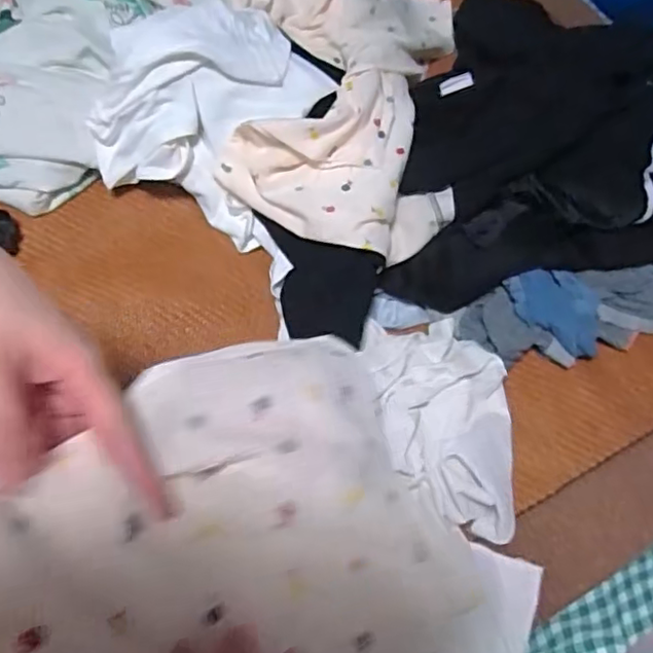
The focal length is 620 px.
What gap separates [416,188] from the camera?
64.6cm

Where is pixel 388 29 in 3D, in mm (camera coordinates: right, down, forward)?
(80, -382, 755)

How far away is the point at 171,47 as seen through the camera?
0.62 meters

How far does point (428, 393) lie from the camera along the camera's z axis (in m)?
0.60

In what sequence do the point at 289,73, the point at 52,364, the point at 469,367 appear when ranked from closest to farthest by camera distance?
1. the point at 52,364
2. the point at 469,367
3. the point at 289,73

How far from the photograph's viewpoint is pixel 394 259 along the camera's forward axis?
653 mm

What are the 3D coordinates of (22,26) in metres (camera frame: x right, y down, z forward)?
(-0.381, -0.375, 0.726)

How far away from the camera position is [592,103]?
2.226ft

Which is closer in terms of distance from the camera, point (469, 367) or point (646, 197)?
point (469, 367)

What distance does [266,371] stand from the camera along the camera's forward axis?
439mm

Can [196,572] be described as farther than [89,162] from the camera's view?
No

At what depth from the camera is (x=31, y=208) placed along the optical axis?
680 millimetres

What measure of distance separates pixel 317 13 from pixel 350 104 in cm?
22.0

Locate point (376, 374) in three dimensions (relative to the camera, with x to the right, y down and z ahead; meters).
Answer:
(0.047, 0.042, 0.605)

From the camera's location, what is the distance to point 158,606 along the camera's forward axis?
32.7 centimetres

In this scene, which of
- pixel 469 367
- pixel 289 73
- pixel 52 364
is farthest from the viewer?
pixel 289 73

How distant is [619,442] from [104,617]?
509 mm

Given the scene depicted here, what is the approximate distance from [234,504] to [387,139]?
422 millimetres

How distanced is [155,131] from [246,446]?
0.41m

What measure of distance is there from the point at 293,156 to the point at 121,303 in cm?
23.4

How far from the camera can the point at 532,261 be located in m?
0.68

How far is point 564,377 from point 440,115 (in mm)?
306

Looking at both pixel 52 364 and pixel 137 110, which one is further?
pixel 137 110
